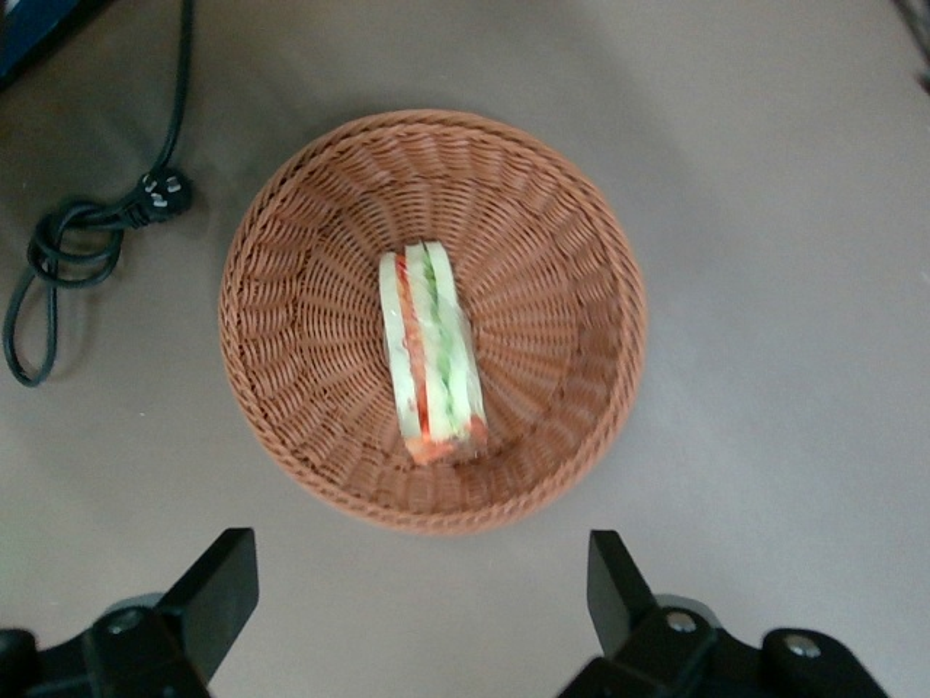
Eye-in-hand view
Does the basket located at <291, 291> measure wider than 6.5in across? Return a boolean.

True

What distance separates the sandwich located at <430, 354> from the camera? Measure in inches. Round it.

14

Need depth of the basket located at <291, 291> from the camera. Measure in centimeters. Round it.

43

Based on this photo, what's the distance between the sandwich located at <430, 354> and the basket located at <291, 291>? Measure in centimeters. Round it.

15

